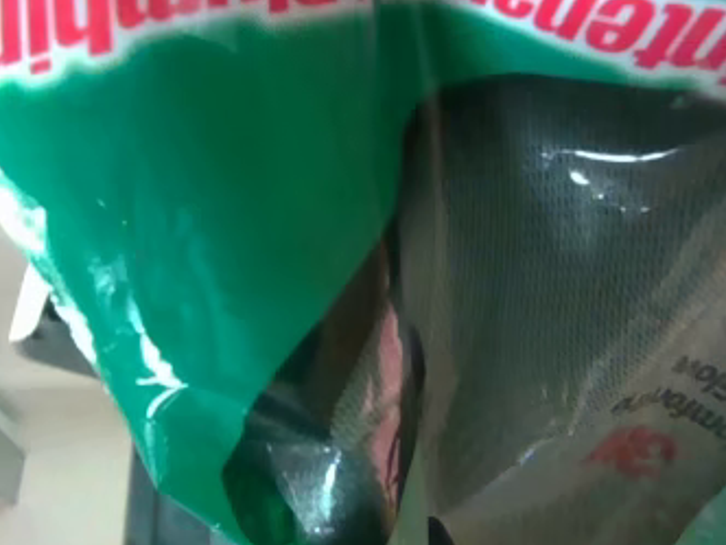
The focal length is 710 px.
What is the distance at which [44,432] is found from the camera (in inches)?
158.12

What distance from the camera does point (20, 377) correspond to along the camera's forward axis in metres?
4.004

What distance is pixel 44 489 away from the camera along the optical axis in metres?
3.866

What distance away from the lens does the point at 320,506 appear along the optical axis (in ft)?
0.222

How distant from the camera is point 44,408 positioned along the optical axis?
4.081m
